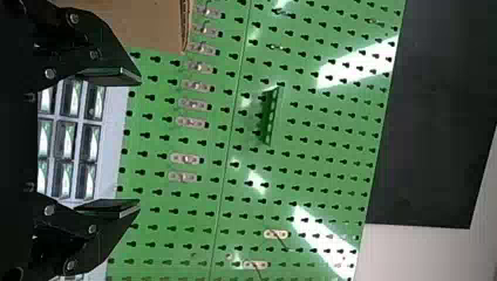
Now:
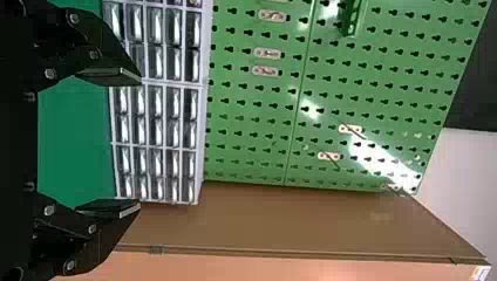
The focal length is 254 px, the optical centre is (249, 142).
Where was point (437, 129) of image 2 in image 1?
[360, 229]
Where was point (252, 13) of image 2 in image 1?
[169, 119]
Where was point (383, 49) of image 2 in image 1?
[301, 156]
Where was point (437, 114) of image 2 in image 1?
[358, 215]
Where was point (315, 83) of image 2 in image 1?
[237, 188]
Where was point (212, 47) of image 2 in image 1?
[123, 151]
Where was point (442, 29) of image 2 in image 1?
[350, 139]
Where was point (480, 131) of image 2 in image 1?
[398, 225]
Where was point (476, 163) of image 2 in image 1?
[401, 256]
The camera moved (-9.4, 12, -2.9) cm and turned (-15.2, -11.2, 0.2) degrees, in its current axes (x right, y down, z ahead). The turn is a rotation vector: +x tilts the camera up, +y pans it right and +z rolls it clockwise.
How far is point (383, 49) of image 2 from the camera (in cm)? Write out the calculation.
In image 1: (301, 156)
Lens distortion: small
Corrected for the turn = (301, 156) rotated by (15.2, 11.2, -0.2) degrees = (358, 86)
Shift in y = 86 − 49 = 37 px
Pixels from centre = 86 − 142 = -56 px
Depth = (focal length × move down − pixels from centre × move ahead) / shift = (254 × 12 − (-56) × (-2.9)) / 37 = (3048 − 162.4) / 37 = 2885.6 / 37 = 78.0 cm
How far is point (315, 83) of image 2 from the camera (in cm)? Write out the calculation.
In image 1: (237, 188)
Lens distortion: small
Corrected for the turn = (237, 188) rotated by (15.2, 11.2, -0.2) degrees = (287, 120)
Shift in y = 120 − 83 = 37 px
Pixels from centre = 120 − 142 = -22 px
Depth = (focal length × move down − pixels from centre × move ahead) / shift = (254 × 12 − (-22) × (-2.9)) / 37 = (3048 − 63.8) / 37 = 2984.2 / 37 = 80.7 cm
